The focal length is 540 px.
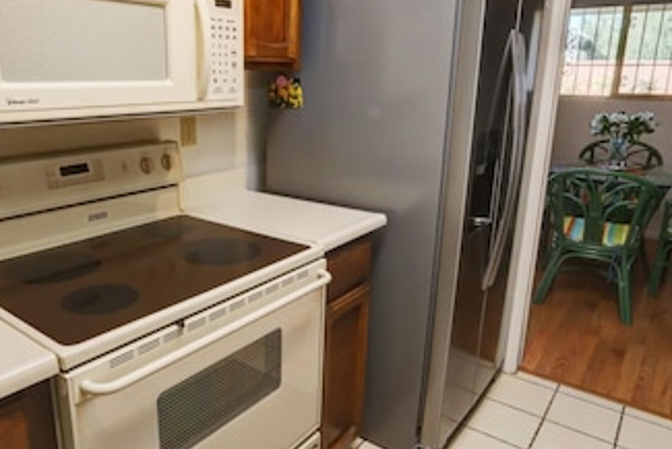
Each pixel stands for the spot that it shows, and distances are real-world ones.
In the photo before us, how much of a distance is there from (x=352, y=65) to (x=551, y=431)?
1580 millimetres

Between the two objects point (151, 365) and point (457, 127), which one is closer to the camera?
point (151, 365)

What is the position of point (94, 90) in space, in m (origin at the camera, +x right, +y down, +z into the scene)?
(-0.49, -0.27, 1.04)

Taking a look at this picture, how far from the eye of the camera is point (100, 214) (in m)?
1.43

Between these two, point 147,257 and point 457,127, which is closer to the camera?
point 147,257

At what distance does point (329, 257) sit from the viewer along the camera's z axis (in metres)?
1.54

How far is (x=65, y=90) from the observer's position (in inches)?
38.9

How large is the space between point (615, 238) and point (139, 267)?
265cm

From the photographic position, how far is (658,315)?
10.7 ft

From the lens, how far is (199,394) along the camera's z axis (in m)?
1.13

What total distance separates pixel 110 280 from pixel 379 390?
45.4 inches

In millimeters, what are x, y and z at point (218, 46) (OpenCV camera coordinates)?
(-293, -434, 1287)

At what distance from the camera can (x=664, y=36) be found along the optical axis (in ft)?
15.0

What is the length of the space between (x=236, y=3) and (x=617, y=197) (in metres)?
2.45

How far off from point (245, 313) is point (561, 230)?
244 centimetres

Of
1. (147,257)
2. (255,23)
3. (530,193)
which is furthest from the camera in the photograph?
(530,193)

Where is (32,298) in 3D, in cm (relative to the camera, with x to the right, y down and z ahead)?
(-61, 15, 102)

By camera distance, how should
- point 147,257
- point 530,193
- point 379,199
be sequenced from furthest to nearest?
point 530,193 > point 379,199 > point 147,257

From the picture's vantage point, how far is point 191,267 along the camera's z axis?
1.22m

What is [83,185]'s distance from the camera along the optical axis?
54.2 inches

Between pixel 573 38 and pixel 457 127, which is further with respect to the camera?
pixel 573 38

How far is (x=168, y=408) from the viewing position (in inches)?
41.6

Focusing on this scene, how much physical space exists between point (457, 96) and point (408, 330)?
2.52 feet
